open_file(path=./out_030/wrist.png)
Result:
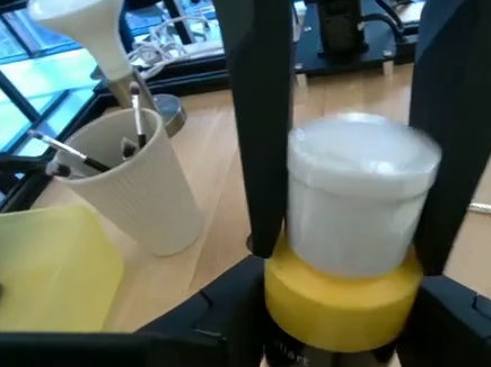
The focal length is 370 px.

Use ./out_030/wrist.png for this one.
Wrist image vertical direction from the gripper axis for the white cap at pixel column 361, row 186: up
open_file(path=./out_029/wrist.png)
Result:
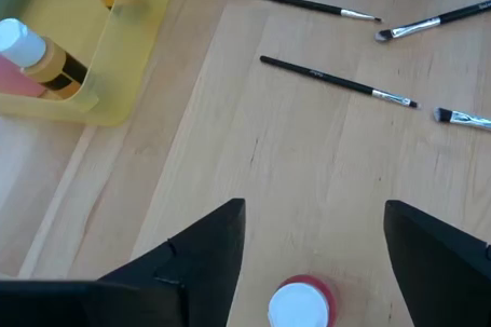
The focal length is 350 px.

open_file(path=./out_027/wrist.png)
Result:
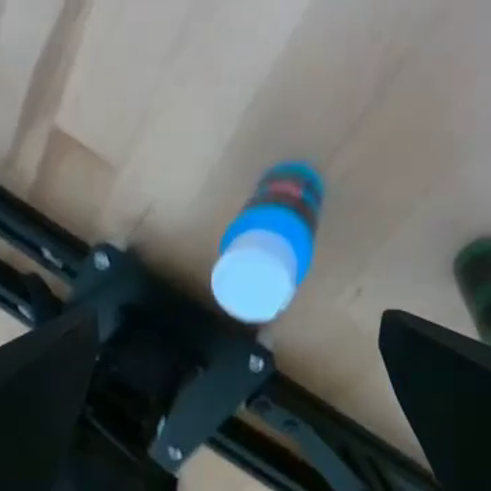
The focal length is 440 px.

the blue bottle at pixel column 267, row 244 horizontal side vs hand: right
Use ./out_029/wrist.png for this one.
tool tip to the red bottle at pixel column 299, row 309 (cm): 7
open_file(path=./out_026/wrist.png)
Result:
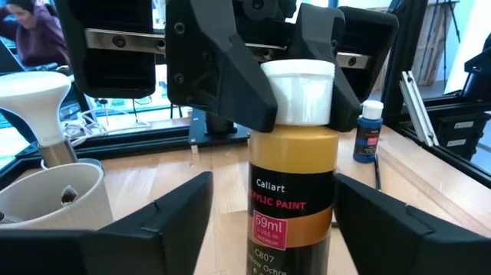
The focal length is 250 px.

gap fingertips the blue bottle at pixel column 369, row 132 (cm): 33
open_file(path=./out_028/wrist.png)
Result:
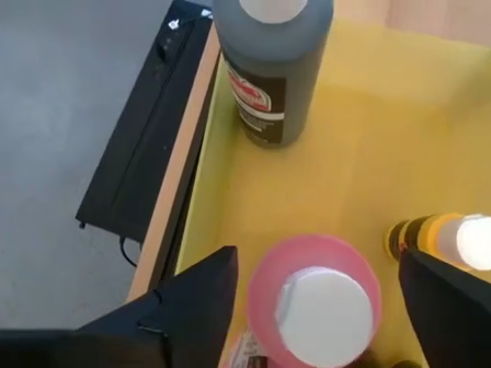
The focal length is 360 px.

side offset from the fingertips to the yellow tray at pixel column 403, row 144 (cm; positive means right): 8
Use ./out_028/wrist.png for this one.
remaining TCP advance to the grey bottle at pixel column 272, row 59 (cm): 6
